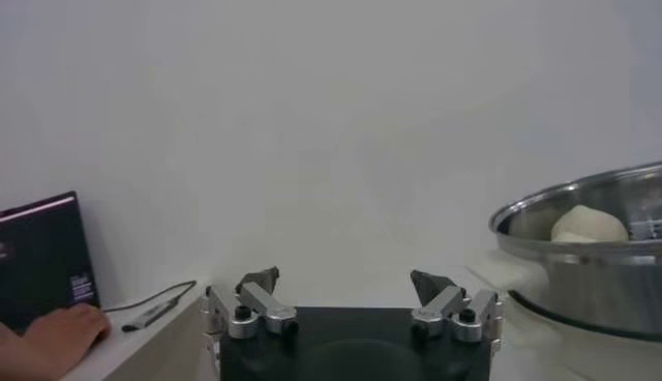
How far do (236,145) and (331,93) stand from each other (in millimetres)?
218

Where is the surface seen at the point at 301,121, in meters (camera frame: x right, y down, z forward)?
(-0.061, -0.138, 0.675)

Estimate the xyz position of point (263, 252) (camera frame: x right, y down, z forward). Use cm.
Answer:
(-14.3, 12.4, 70.3)

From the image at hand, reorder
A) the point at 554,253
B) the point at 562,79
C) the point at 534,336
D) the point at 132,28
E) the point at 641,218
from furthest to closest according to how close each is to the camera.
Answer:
the point at 132,28 > the point at 562,79 > the point at 641,218 > the point at 534,336 > the point at 554,253

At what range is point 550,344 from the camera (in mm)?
315

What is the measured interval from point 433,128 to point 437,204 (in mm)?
146

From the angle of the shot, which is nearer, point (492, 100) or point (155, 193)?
point (492, 100)

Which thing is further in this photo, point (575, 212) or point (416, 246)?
point (416, 246)

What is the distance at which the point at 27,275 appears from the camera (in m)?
0.71

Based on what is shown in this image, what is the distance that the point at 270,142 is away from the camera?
68.3cm

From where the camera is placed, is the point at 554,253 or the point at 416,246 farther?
the point at 416,246

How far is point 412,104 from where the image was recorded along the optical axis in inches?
25.75

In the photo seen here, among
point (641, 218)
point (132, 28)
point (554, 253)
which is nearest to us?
point (554, 253)

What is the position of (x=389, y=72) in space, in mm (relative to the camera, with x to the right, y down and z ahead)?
(109, -228, 653)

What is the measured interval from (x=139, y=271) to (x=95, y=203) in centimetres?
17.5

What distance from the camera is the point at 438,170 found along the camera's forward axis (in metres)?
0.66

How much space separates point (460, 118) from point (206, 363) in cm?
73.9

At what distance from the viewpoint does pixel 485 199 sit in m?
0.66

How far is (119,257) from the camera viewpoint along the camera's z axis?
73.5 cm

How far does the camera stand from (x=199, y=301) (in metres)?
0.72

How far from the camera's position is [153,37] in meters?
0.69

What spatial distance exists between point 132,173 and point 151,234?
13.5 cm

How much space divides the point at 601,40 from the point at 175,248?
924 millimetres
